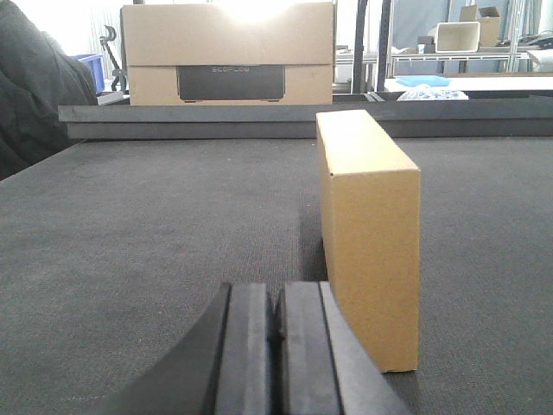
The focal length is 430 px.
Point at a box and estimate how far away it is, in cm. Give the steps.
Pixel: (194, 54)
Edges: (126, 55), (332, 52)
Span in the image = sqrt((332 - 126)^2 + (55 - 52)^2) = 206 px
True span: about 45.5 cm
Distance from the camera = focal length * true span / span in the image = 430 * 45.5 / 206 = 95.0 cm
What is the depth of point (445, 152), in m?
0.83
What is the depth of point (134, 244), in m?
0.49
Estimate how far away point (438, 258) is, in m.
0.45
